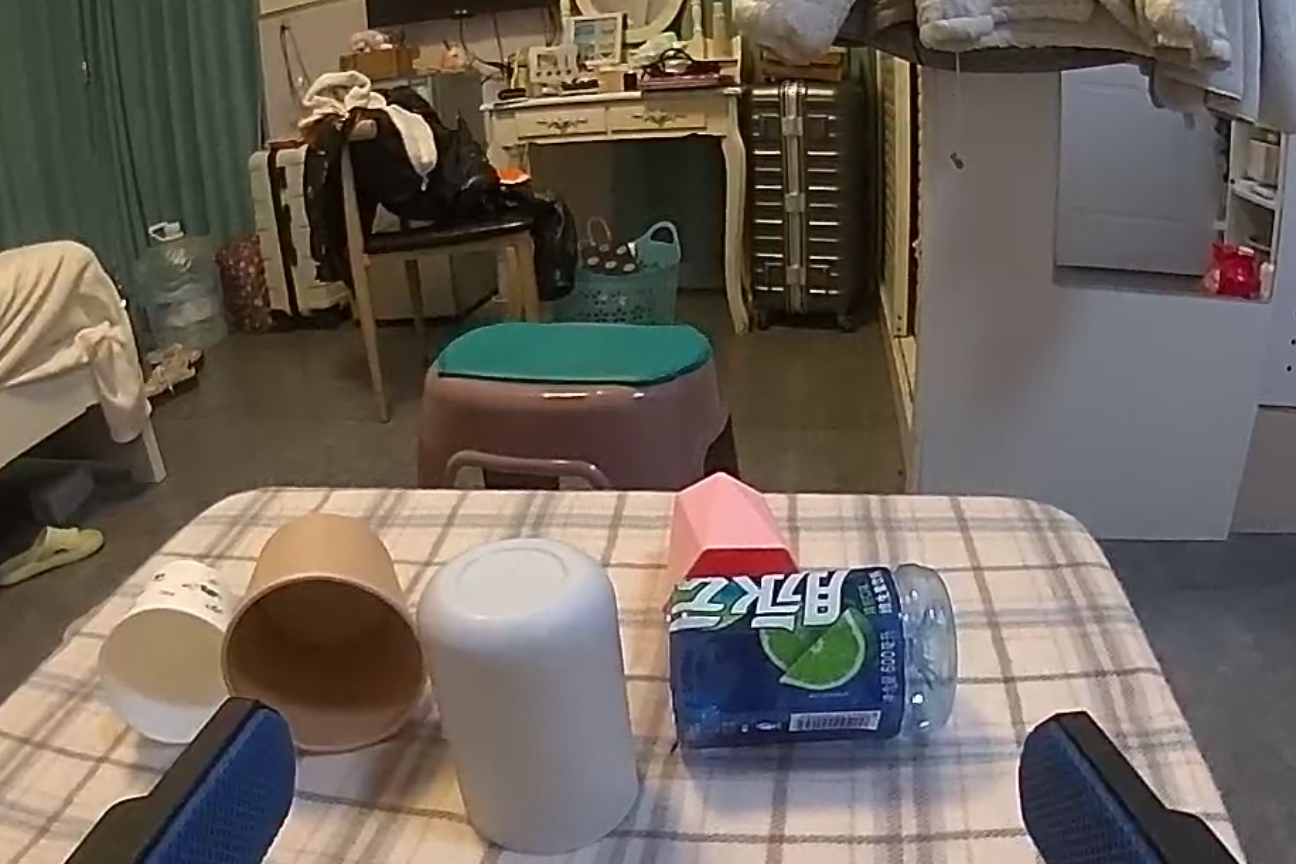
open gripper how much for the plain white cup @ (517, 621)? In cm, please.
6.6 cm.
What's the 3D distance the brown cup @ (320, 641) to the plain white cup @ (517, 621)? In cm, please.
19.1 cm.
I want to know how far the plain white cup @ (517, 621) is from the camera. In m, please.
0.272 m.
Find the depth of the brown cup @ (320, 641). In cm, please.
41.0 cm.
